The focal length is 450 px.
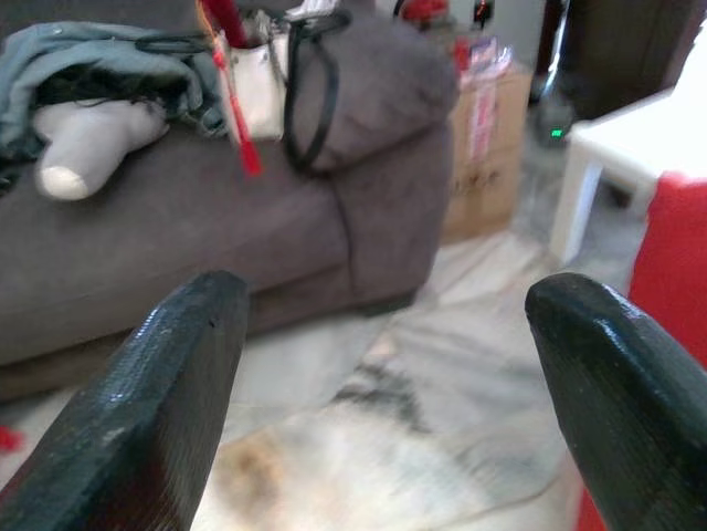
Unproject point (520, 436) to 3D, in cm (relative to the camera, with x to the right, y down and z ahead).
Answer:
(28.7, 30.1, 77.7)

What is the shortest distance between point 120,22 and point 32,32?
214 mm

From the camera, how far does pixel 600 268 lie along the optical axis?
98.8cm

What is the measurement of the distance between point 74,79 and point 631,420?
886mm

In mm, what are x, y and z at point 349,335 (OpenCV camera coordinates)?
(-14, 153, 958)

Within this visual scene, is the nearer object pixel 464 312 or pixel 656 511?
pixel 656 511

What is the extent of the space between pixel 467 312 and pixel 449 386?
179mm

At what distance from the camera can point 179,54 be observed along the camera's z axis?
2.513 ft

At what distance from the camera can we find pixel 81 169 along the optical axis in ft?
2.018

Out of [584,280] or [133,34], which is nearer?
[584,280]

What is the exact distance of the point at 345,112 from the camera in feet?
2.093

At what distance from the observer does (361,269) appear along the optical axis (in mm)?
856

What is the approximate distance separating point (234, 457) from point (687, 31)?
46.16 inches

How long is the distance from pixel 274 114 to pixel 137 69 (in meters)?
0.236

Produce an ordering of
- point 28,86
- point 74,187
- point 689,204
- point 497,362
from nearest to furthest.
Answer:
point 689,204 < point 74,187 < point 28,86 < point 497,362

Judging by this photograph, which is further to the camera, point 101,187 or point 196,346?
point 101,187

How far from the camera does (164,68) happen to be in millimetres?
751

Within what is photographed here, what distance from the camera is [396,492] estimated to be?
736 millimetres

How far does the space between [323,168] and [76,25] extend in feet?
1.625

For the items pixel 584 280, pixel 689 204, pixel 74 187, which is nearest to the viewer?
pixel 584 280

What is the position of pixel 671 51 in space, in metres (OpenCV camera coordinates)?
(0.631, -0.425, 0.892)

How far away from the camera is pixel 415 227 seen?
0.824 m

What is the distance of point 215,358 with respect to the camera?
0.077 meters
